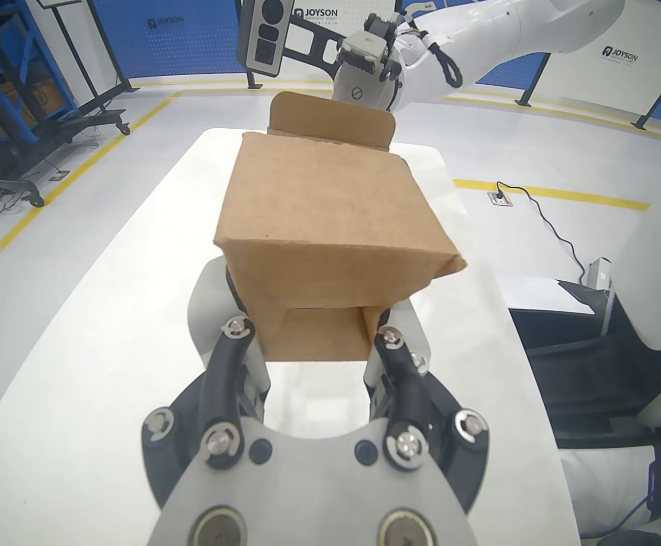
the spot at (564, 115) camera distance: 232 centimeters.
lens-to-spot at (422, 267) distance: 8 centimeters.
camera range to the spot at (229, 100): 241 centimeters.
camera-nearest of the spot at (282, 186) and the spot at (405, 57): The spot at (282, 186).
the spot at (53, 201) observed depth: 146 centimeters.
